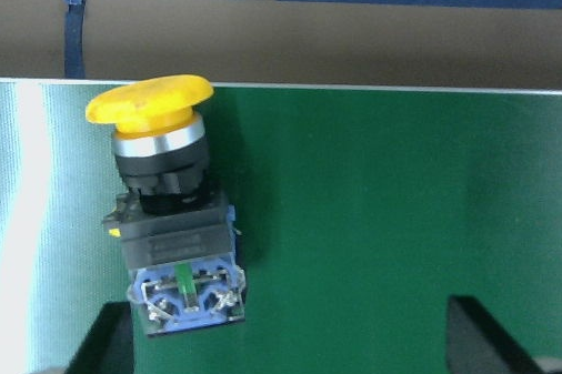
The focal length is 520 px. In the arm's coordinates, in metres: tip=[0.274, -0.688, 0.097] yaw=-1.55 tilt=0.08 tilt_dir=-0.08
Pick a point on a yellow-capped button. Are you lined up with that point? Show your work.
Yellow-capped button: pixel (152, 107)
Spot straight below the gripper: (279, 277)
Gap right in the image ≈ -0.039 m
Gap up in the image ≈ 0.063 m
Image right, in the arm's axes = (cos(yaw), sin(yaw)) = (cos(-1.55), sin(-1.55)) = (0.021, -1.000)
Image up, in the arm's axes = (-sin(yaw), cos(yaw)) = (1.000, 0.021)
Move = gap right · image right + gap up · image up = -0.039 · (0.021, -1.000) + 0.063 · (1.000, 0.021) = (0.062, 0.040) m
New position = tip + move = (0.274, -0.688) + (0.062, 0.040) = (0.336, -0.648) m
Length of the move = √(0.062² + 0.040²) = 0.074 m
Lined up (within 0.02 m)? 0.074 ≥ 0.02, so no
